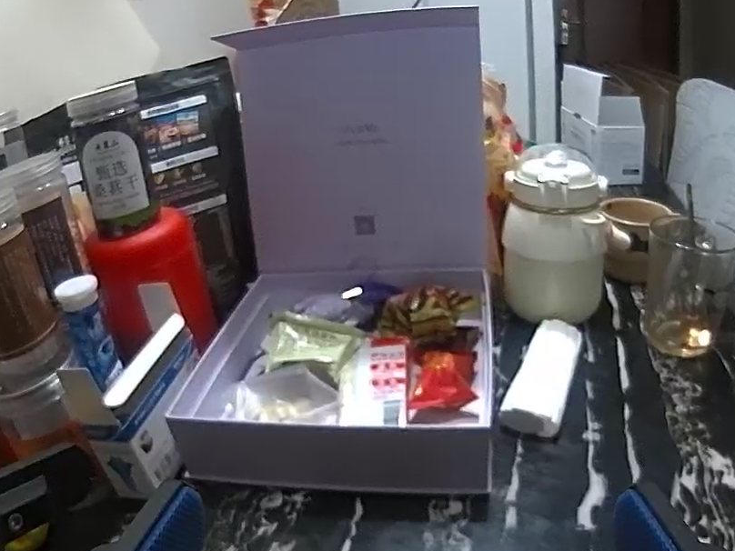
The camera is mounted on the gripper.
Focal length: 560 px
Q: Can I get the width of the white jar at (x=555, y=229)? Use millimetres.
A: About 97 mm.
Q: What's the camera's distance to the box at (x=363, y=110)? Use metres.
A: About 0.472 m.
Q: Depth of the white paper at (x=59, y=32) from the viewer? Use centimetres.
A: About 47.6 cm.
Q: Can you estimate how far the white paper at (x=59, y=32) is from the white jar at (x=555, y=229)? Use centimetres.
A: About 57.5 cm.
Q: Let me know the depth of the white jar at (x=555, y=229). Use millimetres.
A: About 467 mm.
